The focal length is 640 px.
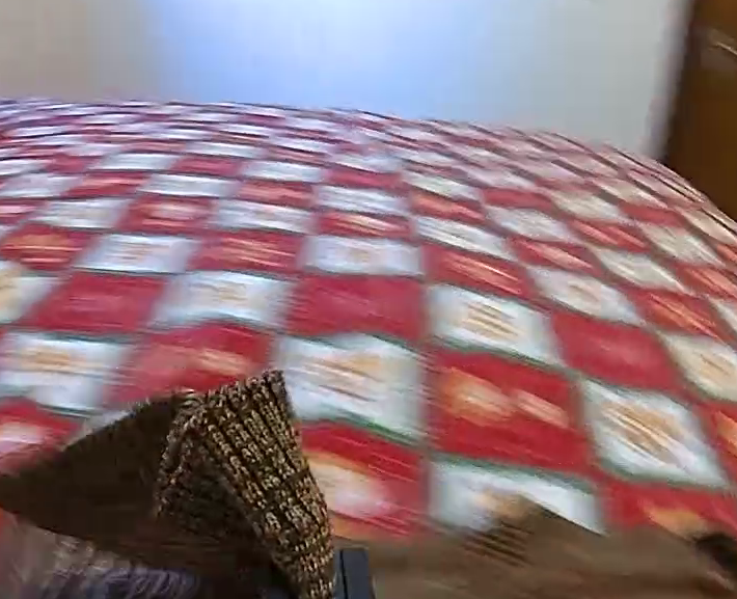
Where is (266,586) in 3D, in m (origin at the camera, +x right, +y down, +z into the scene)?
(-0.017, 0.049, 0.100)

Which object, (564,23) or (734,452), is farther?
(564,23)

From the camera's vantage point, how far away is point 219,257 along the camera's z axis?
0.514 m

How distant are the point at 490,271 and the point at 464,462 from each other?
0.820 feet

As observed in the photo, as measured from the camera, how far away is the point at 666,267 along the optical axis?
635 millimetres

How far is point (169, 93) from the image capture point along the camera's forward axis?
6.735 feet

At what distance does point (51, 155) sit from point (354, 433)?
724mm

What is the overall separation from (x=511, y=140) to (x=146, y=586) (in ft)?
3.681

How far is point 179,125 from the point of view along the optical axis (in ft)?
3.317

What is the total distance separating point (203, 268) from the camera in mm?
495

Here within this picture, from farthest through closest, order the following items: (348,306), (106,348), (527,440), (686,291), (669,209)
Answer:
(669,209), (686,291), (348,306), (106,348), (527,440)

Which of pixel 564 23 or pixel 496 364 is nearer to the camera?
pixel 496 364

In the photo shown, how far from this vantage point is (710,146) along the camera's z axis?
213.1 cm

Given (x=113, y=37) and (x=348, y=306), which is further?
(x=113, y=37)

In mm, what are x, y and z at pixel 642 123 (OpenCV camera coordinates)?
(1023, -687, 2188)

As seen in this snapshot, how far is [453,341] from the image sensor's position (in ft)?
1.358

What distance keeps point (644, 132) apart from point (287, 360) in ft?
7.344

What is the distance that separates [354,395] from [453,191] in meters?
0.475

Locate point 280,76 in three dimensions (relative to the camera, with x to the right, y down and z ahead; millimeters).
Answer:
(-279, -760, 2057)

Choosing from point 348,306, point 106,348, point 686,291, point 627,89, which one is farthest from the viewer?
point 627,89

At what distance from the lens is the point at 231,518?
0.106m

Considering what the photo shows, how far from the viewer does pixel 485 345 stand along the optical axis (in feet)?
1.358

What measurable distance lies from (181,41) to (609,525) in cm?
209.3
